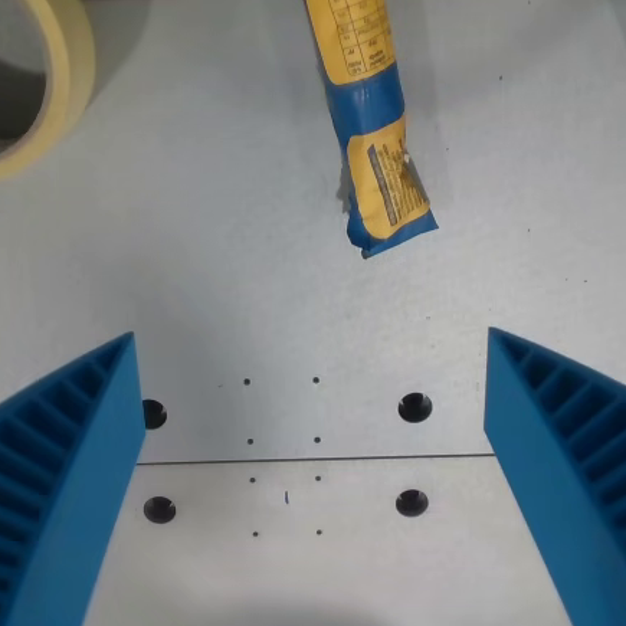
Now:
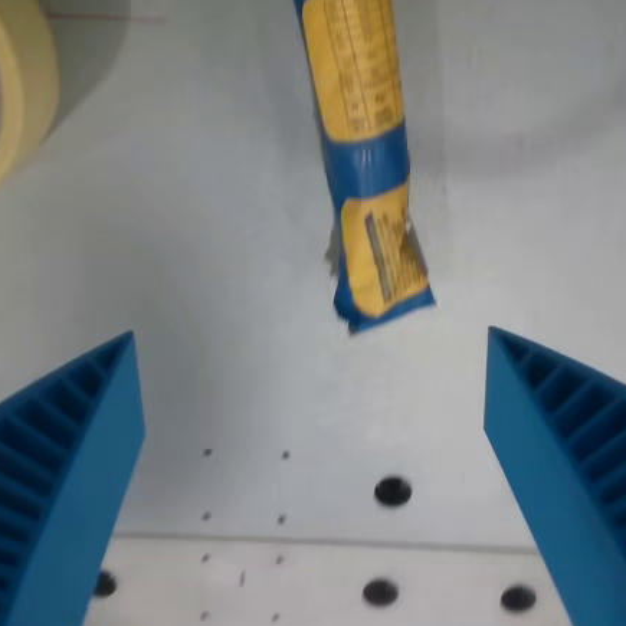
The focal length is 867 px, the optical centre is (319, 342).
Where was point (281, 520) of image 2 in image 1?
[317, 440]
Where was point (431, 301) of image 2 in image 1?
[433, 226]
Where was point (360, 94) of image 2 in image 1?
[355, 40]
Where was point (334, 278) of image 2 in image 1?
[346, 212]
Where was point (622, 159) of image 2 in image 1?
[592, 84]
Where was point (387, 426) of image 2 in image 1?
[404, 347]
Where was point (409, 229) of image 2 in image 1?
[408, 161]
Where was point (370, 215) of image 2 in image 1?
[372, 147]
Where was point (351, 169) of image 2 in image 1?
[353, 108]
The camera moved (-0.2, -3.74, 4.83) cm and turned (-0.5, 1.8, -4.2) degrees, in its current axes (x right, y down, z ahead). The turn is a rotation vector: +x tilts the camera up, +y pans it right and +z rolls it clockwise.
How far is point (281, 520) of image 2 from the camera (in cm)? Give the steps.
Same point in image 1: (317, 440)
Lens distortion: small
With the camera's turn undone = (317, 440) rotated by (0.5, -1.8, 4.2) degrees = (283, 431)
Parallax in y = 431 - 520 = -89 px
Pixels from centre = 431 - 342 = 89 px
Depth = (focal length × move down - pixels from centre × move ahead) / parallax = (867 × (-3.74) - 89 × 4.83) / (-89) = (-3242.58 - 429.87) / (-89) = -3672.45 / (-89) = 41.3 cm
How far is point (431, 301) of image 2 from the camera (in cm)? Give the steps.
Same point in image 1: (433, 226)
Lens distortion: small
With the camera's turn undone = (433, 226) rotated by (0.5, -1.8, 4.2) degrees = (414, 226)
Parallax in y = 226 - 301 = -75 px
Pixels from centre = 226 - 342 = -116 px
Depth = (focal length × move down - pixels from centre × move ahead) / parallax = (867 × (-3.74) - (-116) × 4.83) / (-75) = (-3242.58 - (-560.28)) / (-75) = -2682.3 / (-75) = 35.8 cm
